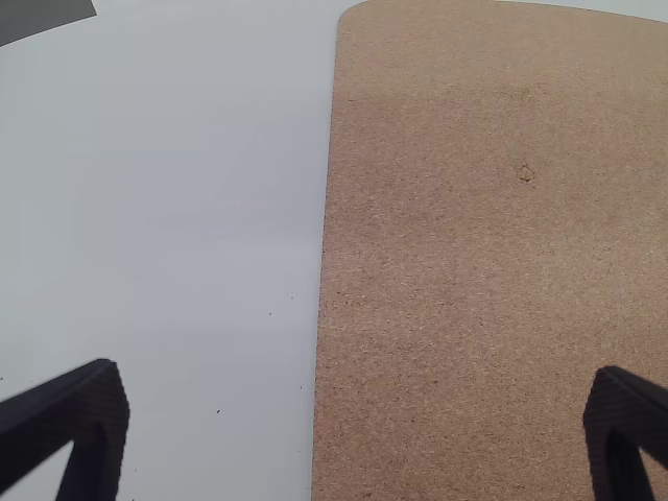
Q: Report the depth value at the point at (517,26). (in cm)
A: 40.8
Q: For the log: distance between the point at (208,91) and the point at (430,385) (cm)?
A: 26.2
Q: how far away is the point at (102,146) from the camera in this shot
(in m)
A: 0.376
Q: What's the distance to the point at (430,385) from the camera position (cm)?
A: 27.9
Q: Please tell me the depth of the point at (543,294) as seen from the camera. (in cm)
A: 29.9
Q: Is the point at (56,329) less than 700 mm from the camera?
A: yes
